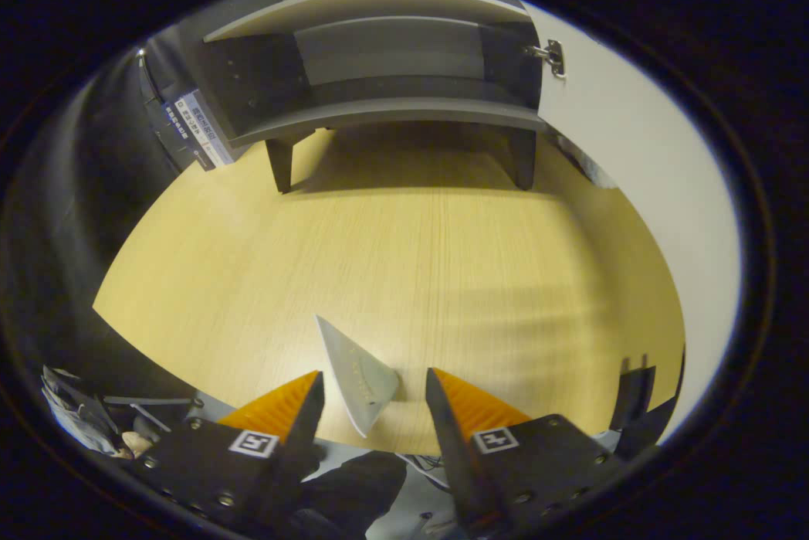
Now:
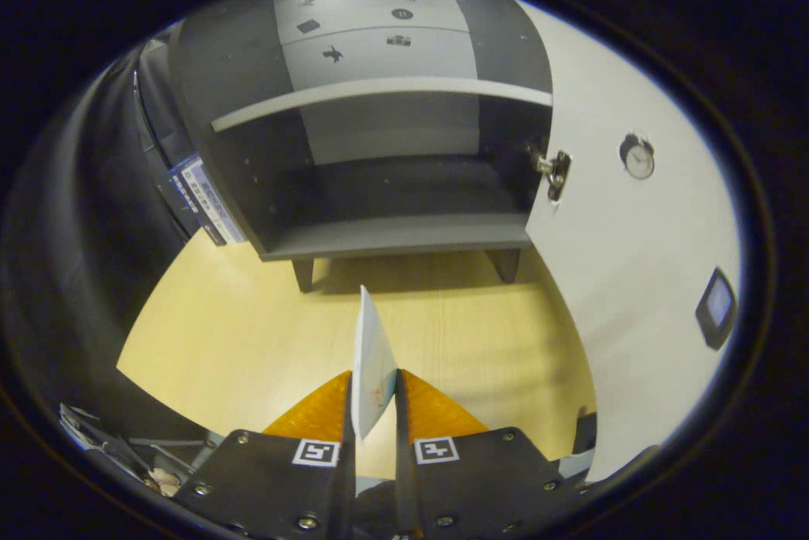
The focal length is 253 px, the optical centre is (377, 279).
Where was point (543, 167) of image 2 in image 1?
[539, 53]
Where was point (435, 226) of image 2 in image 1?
[431, 102]
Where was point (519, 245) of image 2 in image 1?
[533, 126]
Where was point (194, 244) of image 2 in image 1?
[184, 175]
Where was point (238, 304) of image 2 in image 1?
[212, 217]
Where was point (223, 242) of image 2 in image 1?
[212, 165]
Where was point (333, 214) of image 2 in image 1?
[318, 103]
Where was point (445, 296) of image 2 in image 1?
[448, 194]
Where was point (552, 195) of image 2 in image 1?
[556, 72]
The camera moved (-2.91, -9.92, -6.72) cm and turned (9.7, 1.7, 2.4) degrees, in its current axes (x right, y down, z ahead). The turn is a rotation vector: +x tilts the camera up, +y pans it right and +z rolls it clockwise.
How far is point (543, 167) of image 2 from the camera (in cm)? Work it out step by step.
Match in image 1: (539, 53)
Lens distortion: too large to triangulate
Estimated depth: about 18.6 cm
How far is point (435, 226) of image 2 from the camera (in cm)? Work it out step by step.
Match in image 1: (431, 102)
Lens distortion: too large to triangulate
Estimated depth: about 29.1 cm
